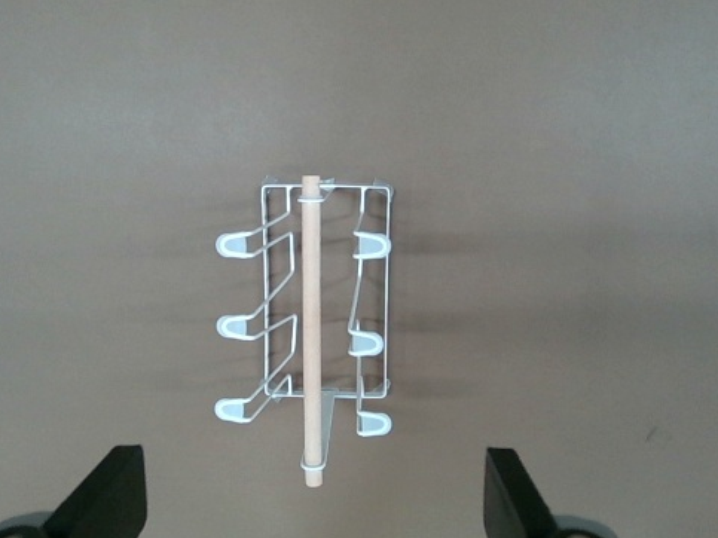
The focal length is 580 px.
Q1. What's the depth to point (573,283)? Use mm.
A1. Estimated at 613 mm.

Q2. What's the distance to point (61,15) from the camera position? Use mm.
A2. Estimated at 574 mm.

Q3. What's the camera depth reading for point (427,179)? Use mm.
A3. Looks like 596 mm.

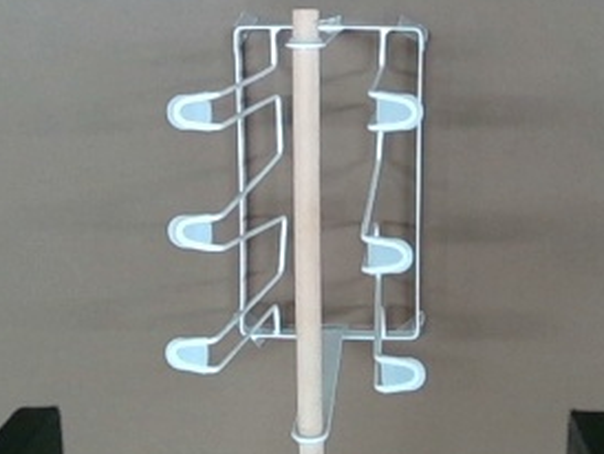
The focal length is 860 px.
Q4. What's the depth to point (27,146)? Use mm.
A4. Estimated at 644 mm.

Q5. What's the distance to point (289,120) from the camera position? Use mm.
A5. Estimated at 617 mm.

Q6. What's the camera depth reading for point (585,104)? Use mm.
A6. Looks like 590 mm.

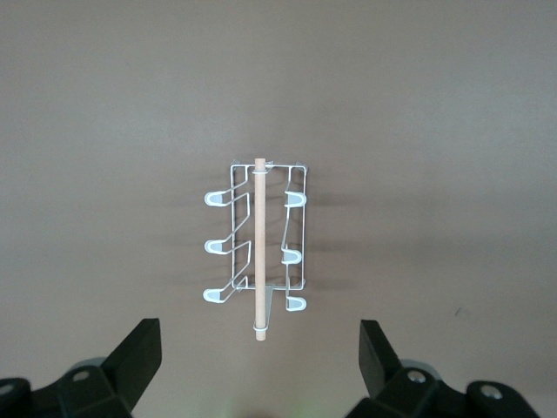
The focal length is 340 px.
Q7. What's the depth to point (483,89)? Use mm.
A7. Estimated at 569 mm.

Q8. What's the distance to point (319,66) from the camera position? Use mm.
A8. Estimated at 573 mm.

Q9. What's the camera depth reading for point (90,307)? Use mm.
A9. Looks like 661 mm.

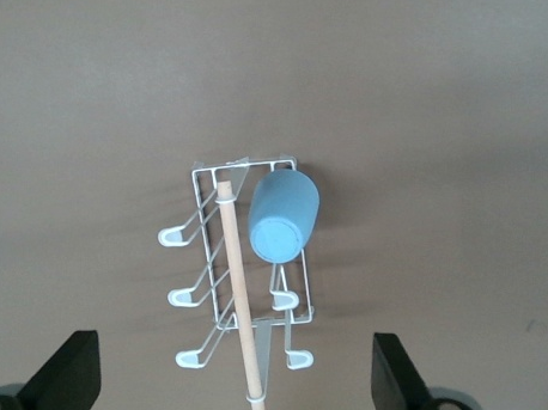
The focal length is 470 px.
Q10. What's the depth to point (132,230)? Use mm.
A10. Estimated at 636 mm.

Q11. What's the distance to point (13,79) from the camera position? Use mm.
A11. Estimated at 589 mm.

Q12. What's the camera depth reading for point (474,43)? Use mm.
A12. Looks like 555 mm.

